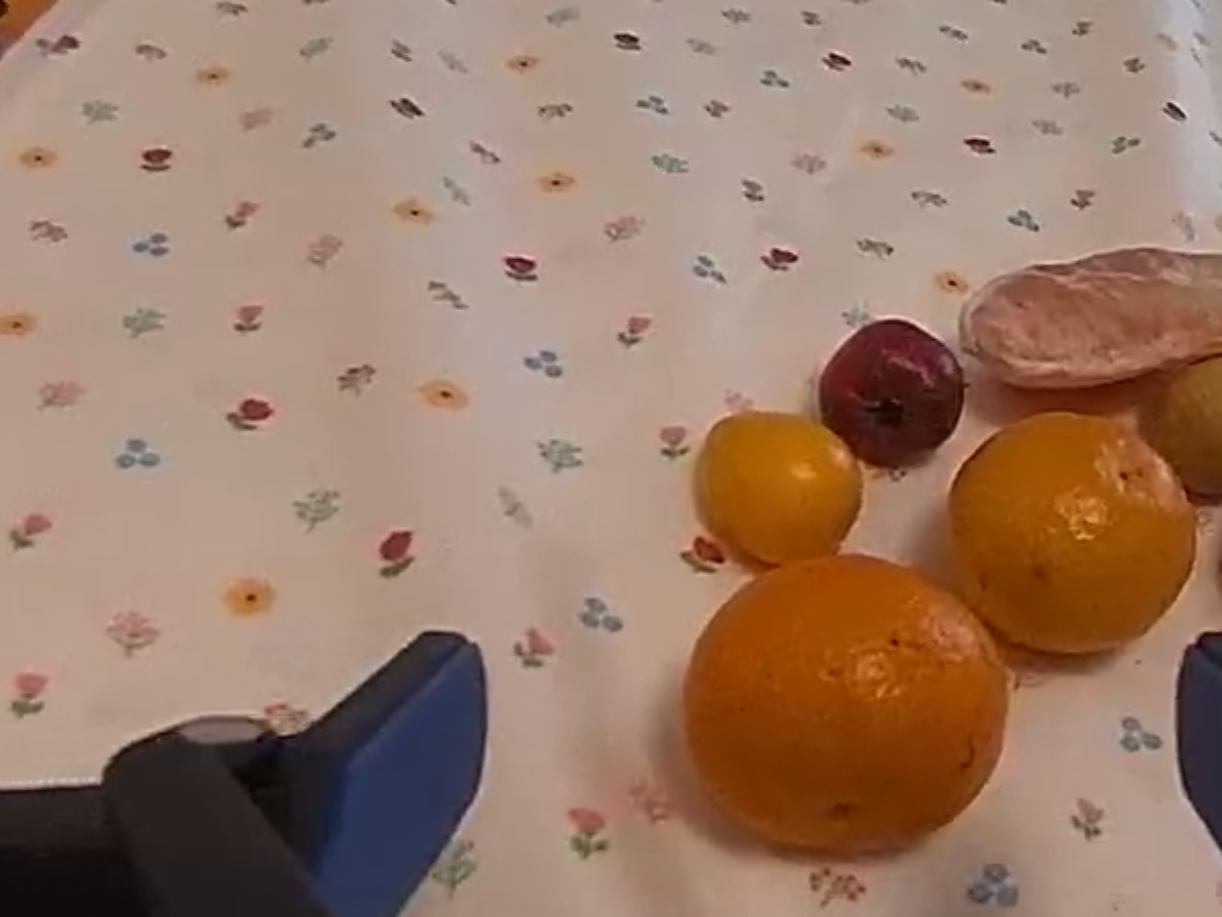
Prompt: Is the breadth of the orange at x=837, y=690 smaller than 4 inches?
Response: yep

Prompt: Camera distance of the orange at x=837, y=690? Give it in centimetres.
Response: about 19.0 centimetres

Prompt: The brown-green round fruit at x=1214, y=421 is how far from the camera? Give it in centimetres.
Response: about 27.4 centimetres

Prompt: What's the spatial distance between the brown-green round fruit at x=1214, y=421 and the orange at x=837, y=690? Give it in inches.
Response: about 4.4 inches

